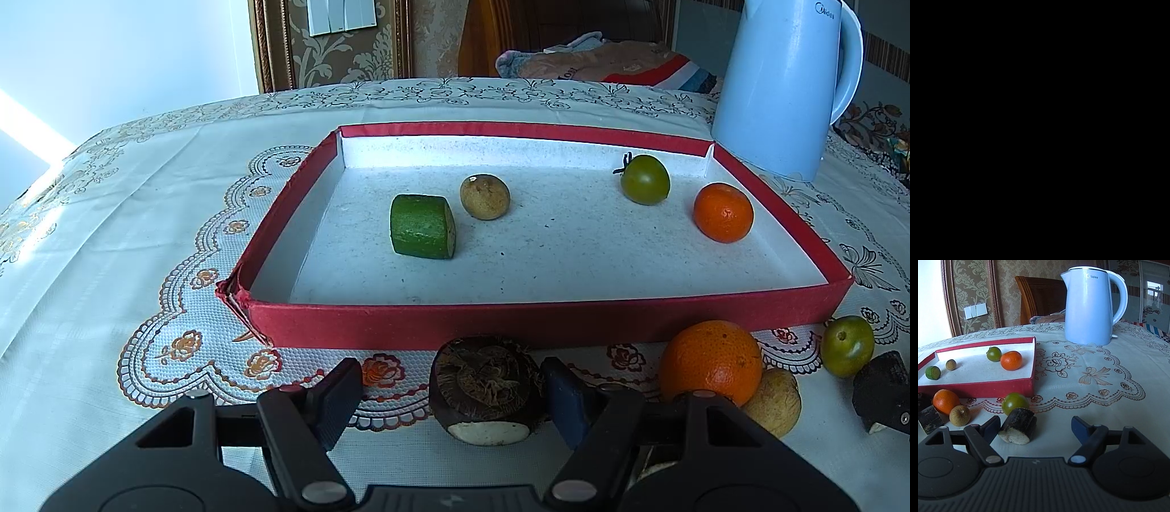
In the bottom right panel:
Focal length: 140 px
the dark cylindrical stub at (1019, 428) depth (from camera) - 13.4 cm
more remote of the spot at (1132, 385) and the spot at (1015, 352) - the spot at (1015, 352)
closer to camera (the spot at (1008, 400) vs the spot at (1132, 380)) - the spot at (1008, 400)
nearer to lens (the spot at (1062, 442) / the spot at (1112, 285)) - the spot at (1062, 442)
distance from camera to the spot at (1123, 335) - 47.3 cm
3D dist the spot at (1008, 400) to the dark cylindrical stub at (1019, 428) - 4.6 cm
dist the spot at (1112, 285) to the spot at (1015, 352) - 364.7 cm
